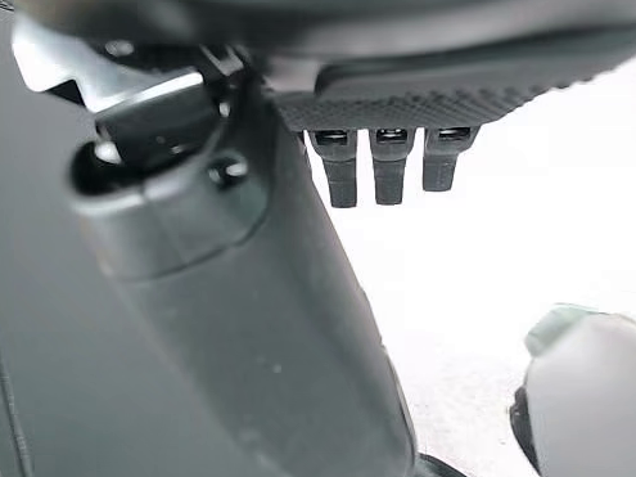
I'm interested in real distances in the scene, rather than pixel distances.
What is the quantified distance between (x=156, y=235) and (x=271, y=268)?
0.016 metres

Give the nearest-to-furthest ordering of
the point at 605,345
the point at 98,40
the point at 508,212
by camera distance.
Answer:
the point at 98,40 → the point at 605,345 → the point at 508,212

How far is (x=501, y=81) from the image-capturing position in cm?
6.0

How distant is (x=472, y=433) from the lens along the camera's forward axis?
1.614ft

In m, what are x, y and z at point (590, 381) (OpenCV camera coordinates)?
(0.123, 0.064, 0.165)

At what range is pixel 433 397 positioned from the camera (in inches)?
20.56

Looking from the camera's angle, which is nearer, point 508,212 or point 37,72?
point 37,72

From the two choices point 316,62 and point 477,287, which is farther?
point 477,287

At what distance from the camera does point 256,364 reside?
6.2 cm

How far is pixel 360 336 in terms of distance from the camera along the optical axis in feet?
0.232

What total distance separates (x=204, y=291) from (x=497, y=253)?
512 millimetres

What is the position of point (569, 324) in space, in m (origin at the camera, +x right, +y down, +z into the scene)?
(0.147, 0.050, 0.216)

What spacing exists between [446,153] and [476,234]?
1.390 ft

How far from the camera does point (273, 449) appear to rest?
6.8 cm

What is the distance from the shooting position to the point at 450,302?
52.3 centimetres

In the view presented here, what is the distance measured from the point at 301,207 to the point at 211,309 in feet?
0.066

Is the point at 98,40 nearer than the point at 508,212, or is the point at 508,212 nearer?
the point at 98,40

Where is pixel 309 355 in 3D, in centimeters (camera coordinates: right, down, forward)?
(-0.1, 2.0, 6.4)

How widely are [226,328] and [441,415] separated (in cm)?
54.3

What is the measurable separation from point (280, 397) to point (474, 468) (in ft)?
1.783

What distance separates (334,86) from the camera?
6.3cm

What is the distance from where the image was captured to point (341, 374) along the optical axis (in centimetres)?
6.8

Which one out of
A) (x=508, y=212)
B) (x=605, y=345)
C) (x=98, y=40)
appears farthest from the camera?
(x=508, y=212)
